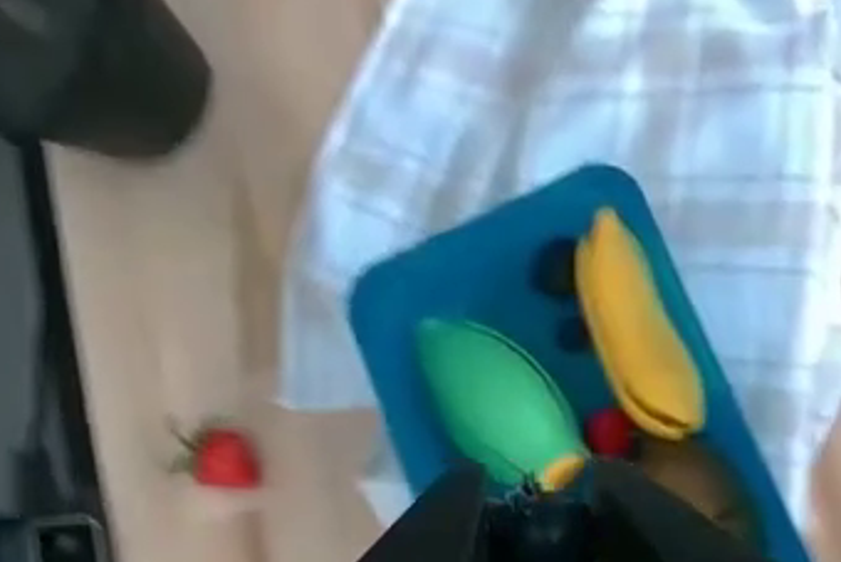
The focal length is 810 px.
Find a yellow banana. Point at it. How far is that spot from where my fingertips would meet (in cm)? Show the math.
Where the fingertips would meet: at (550, 493), depth ~ 10.9 cm
Yellow banana: at (656, 382), depth ~ 32.1 cm
Ahead = object depth - fingertip depth = 32.1 - 10.9 = 21.2 cm
Right of the fingertips ~ 6.3 cm
Down from the fingertips ~ -0.8 cm
Straight-line distance = sqrt(ahead**2 + right**2 + down**2) = sqrt(21.2**2 + 6.3**2 + (-0.8)**2) = 22.1 cm
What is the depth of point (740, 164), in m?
0.35
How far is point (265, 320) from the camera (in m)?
0.44
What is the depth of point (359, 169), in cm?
42.8
